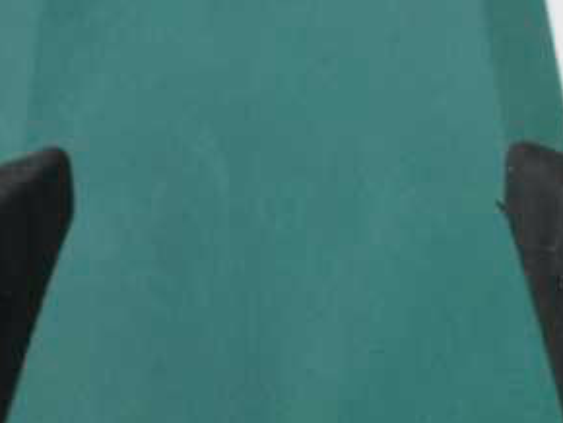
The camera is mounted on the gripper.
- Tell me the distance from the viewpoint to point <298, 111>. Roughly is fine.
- 41 centimeters
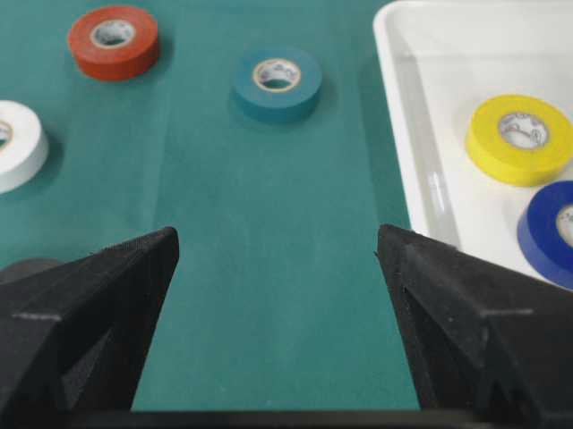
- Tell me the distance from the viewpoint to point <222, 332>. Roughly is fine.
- 35 centimeters
